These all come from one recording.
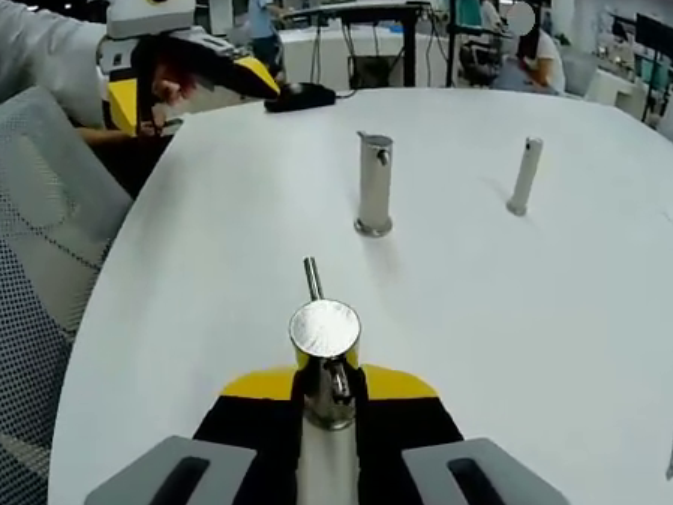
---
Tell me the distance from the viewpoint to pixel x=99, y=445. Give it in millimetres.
99 mm.
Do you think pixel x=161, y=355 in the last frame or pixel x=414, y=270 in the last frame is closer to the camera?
Pixel x=161, y=355 in the last frame.
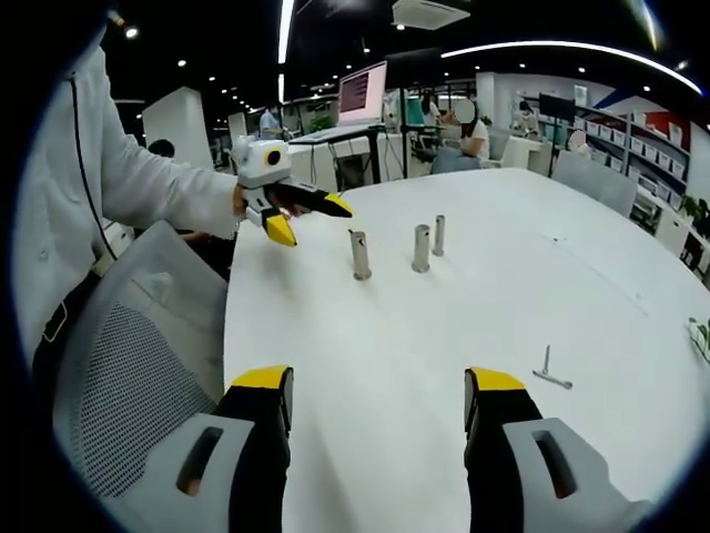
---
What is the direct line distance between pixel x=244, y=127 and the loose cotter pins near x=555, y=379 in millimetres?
6186 mm.
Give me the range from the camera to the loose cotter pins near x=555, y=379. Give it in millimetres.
161 mm.
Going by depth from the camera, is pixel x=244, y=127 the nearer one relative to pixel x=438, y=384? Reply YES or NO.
NO.
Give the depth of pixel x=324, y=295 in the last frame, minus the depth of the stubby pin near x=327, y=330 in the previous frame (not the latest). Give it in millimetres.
207 mm.
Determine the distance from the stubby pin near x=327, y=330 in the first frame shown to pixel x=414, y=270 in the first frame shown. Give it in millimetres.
105 mm.
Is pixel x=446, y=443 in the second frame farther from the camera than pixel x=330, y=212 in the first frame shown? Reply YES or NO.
NO.
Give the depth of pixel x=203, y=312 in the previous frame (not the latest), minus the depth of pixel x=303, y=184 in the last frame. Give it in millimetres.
-168 mm.
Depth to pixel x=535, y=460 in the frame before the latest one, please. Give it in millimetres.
96 mm.
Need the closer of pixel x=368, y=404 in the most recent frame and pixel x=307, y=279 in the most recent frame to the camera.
Pixel x=368, y=404 in the most recent frame.
